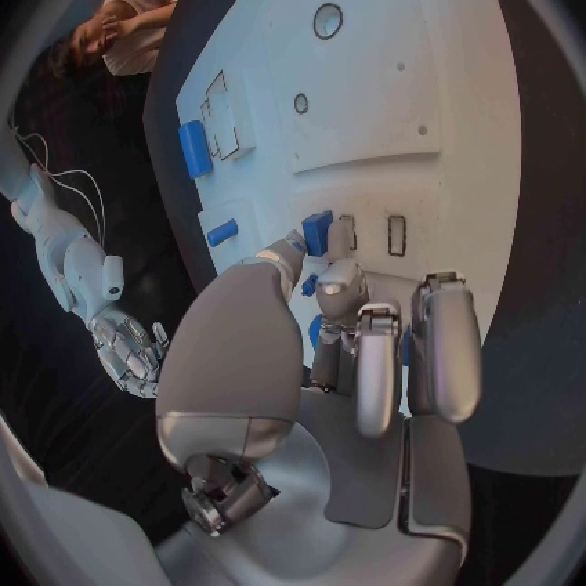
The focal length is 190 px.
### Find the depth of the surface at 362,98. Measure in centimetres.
8.2

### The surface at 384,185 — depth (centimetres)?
10.3

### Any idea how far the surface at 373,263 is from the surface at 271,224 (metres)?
0.111

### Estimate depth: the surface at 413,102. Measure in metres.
0.067

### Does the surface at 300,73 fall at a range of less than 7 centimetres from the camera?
No.

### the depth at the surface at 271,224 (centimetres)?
19.3

